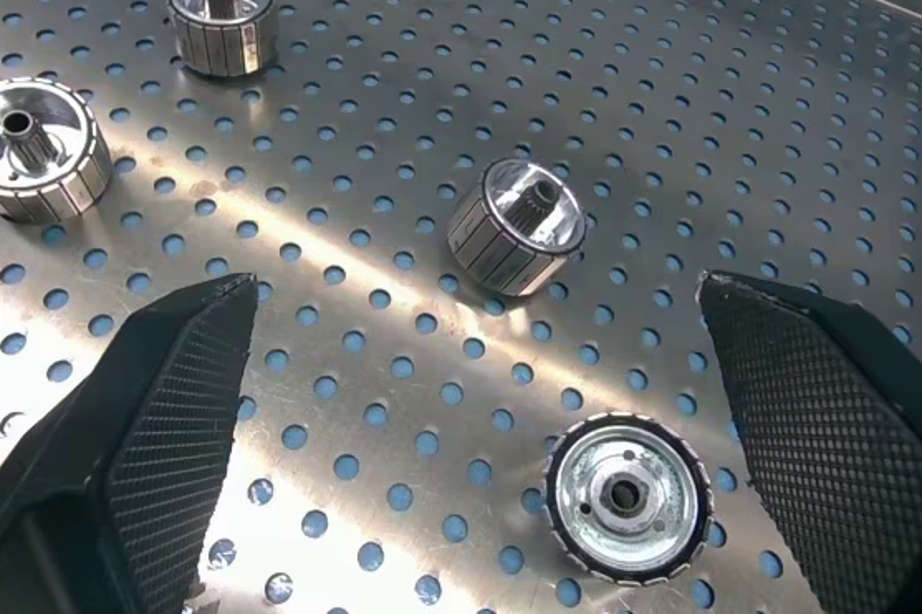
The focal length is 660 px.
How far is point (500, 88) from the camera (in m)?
0.27
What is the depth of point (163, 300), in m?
0.09
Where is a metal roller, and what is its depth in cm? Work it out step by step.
Pixel: (517, 227)
Edge pixels: (477, 280), (557, 177)
Size in pixels = sqrt((557 - 477)^2 + (280 - 177)^2) = 130 px
Physical size: about 4.2 cm
Depth = focal length * physical size / size in pixels = 660 * 4.2 / 130 = 21.3 cm
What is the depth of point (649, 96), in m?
0.28
